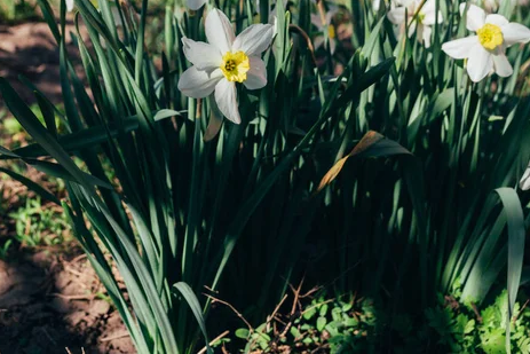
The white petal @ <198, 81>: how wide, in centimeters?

Roughly 2.2 centimeters.

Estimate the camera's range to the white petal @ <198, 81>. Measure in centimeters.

Roughly 57.5 centimeters.

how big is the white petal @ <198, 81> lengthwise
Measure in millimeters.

Roughly 33 millimeters.

